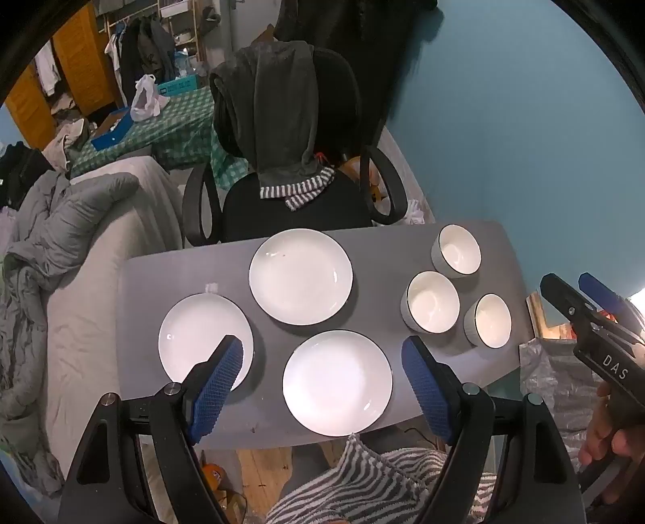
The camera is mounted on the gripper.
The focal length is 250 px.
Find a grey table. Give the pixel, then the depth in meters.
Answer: [382, 250], 0.49 meters
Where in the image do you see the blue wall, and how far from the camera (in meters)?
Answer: [503, 120], 0.43 meters
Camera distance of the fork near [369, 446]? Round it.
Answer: I don't see a fork.
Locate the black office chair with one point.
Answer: [269, 218]
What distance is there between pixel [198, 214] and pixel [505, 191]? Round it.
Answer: About 0.81 meters, straight-line.
